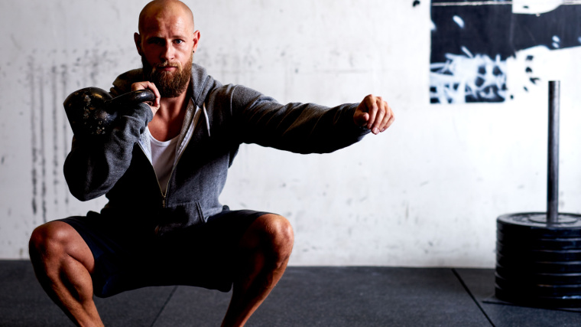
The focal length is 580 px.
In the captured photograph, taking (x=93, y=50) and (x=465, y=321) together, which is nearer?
(x=465, y=321)

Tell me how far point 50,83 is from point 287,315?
6.56ft

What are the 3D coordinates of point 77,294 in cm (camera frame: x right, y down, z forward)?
(-70, 43, 191)

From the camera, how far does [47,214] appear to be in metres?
3.50

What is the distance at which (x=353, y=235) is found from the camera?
3459 millimetres

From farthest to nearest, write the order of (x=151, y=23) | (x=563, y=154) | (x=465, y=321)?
(x=563, y=154), (x=465, y=321), (x=151, y=23)

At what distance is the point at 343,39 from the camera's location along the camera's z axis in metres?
3.34

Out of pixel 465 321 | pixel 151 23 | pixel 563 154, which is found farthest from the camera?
pixel 563 154

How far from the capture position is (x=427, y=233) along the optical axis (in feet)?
11.2

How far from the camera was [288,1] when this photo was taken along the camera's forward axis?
333 centimetres

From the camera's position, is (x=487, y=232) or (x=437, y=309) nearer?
(x=437, y=309)

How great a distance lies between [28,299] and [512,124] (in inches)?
108

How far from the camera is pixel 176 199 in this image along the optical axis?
2090mm

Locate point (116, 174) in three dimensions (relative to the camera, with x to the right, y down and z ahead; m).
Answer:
(-0.56, 0.04, 1.88)

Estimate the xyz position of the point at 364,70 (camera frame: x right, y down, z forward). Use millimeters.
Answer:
(427, -539, 3355)

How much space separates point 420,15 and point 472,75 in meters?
0.45

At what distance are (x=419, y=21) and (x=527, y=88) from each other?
72cm

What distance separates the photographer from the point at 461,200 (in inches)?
134

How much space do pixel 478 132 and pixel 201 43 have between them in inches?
66.3

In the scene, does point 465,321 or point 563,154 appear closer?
point 465,321

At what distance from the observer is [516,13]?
3256 millimetres

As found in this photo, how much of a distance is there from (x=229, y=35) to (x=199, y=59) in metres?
0.23

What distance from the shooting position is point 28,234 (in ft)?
11.5
